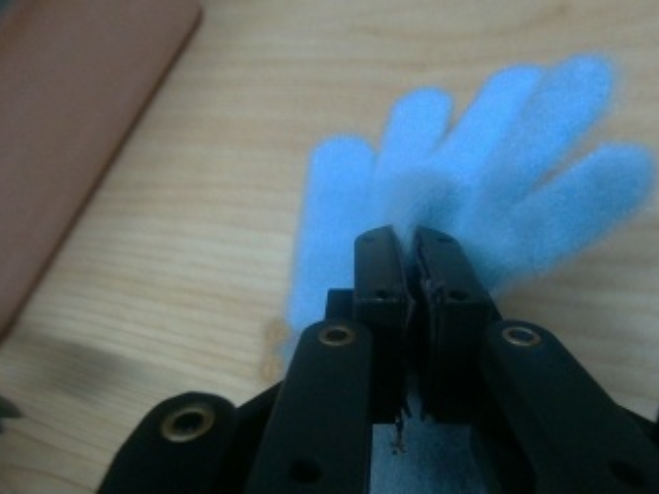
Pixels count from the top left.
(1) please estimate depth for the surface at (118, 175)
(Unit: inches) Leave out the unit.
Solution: 9.2
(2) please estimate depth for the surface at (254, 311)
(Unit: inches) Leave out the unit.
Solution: 6.3
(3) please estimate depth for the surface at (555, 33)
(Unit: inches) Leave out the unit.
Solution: 6.7
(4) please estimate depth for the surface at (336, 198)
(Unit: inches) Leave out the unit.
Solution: 6.6
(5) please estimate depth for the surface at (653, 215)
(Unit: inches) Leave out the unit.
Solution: 4.8
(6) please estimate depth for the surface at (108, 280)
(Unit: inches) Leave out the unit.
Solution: 7.7
